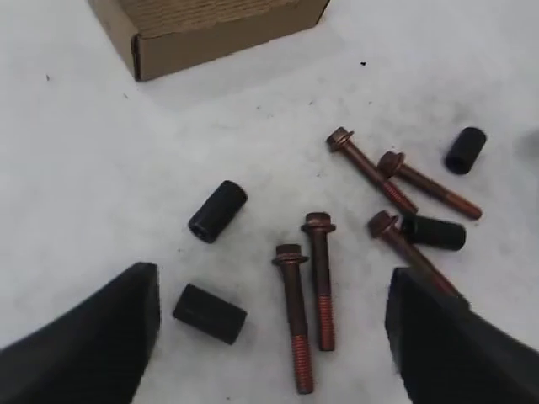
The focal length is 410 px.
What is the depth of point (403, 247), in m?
0.249
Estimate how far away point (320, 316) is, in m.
0.224
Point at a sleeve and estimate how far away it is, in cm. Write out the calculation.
Pixel: (211, 314)
Edge pixels: (179, 299), (240, 329)
Size in the image = √((240 − 179)² + (329 − 299)²) = 68 px
Physical size ≈ 3.4 cm
Distance = focal length × physical size ÷ size in the image = 410 × 3.4 ÷ 68 = 20.5 cm
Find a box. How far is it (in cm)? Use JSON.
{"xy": [211, 34], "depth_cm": 26.0}
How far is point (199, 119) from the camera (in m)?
0.263
